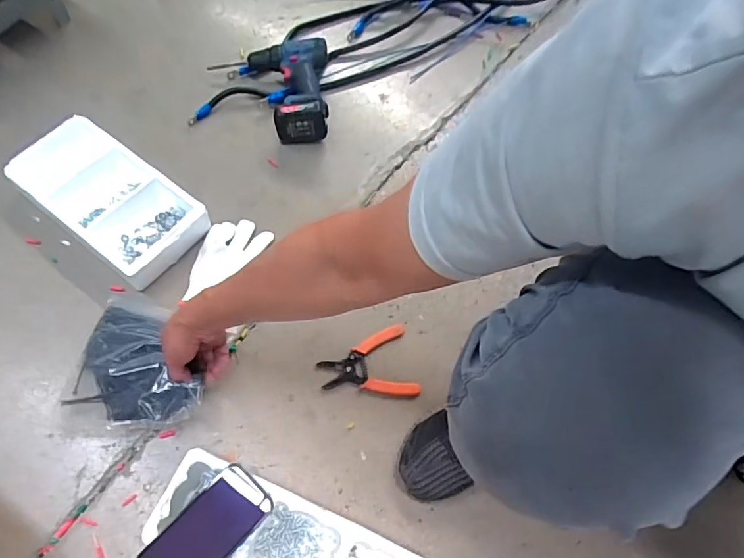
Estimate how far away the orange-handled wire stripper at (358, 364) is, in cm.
74.6
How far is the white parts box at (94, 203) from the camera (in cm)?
82.7
